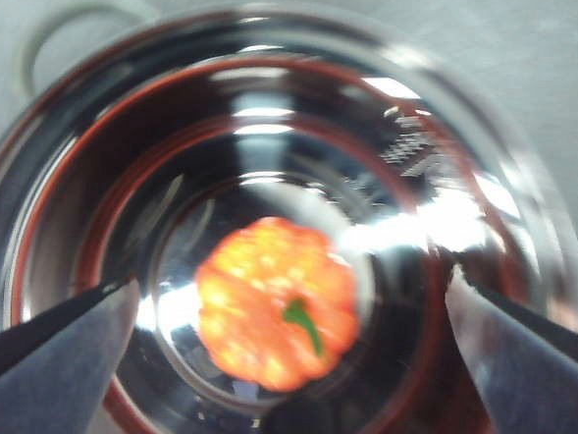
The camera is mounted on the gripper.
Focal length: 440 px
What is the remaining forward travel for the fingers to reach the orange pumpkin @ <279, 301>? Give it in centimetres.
4.8

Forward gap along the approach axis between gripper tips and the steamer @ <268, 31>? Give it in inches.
4.1

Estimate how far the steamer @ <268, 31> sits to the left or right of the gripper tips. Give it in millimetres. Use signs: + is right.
-12

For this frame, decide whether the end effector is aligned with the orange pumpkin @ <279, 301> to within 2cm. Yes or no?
No.

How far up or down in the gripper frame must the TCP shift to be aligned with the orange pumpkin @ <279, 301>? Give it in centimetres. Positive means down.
4.0

